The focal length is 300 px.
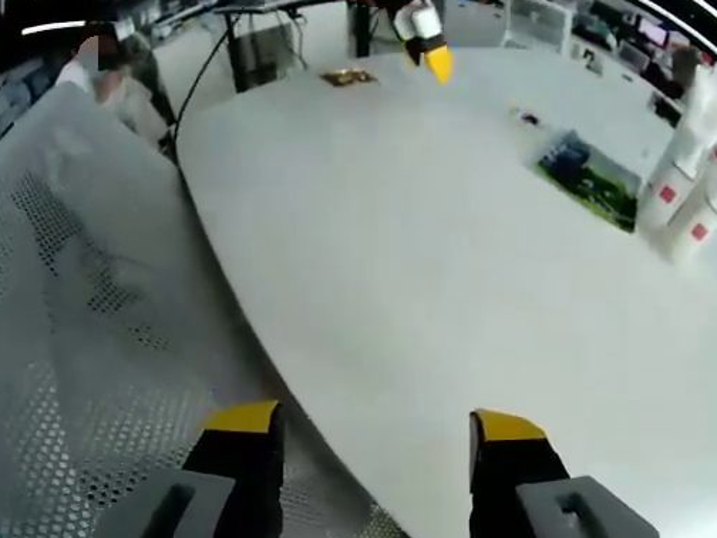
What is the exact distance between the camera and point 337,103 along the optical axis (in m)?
0.309

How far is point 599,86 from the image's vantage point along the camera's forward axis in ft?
1.657

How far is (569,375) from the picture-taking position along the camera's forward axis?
13.4 cm

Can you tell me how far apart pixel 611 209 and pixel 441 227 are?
0.179 meters

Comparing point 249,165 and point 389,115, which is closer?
point 249,165

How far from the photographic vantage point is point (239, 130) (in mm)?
285

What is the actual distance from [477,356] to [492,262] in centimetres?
6.5

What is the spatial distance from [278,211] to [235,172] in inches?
2.88

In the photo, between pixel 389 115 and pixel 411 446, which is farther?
pixel 389 115

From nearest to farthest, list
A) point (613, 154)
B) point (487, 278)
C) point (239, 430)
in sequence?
point (239, 430) → point (487, 278) → point (613, 154)

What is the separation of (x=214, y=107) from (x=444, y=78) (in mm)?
298

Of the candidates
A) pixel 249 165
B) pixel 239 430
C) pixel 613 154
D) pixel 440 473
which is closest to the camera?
pixel 239 430

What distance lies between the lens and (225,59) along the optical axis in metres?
1.170

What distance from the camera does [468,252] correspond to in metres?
0.184

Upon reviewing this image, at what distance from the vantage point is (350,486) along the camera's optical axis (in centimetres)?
11.5

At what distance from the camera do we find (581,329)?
14.9 centimetres

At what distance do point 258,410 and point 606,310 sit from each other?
0.216 meters

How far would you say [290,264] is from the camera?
7.18 inches

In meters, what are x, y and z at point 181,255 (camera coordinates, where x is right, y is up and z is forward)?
(-0.129, 0.010, 0.193)

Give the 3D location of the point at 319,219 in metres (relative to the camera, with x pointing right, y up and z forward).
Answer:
(-0.027, 0.033, 0.202)

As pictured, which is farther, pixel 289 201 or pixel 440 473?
pixel 289 201

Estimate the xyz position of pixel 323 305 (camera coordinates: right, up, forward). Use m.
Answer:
(-0.019, -0.020, 0.166)

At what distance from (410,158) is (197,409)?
9.32 inches
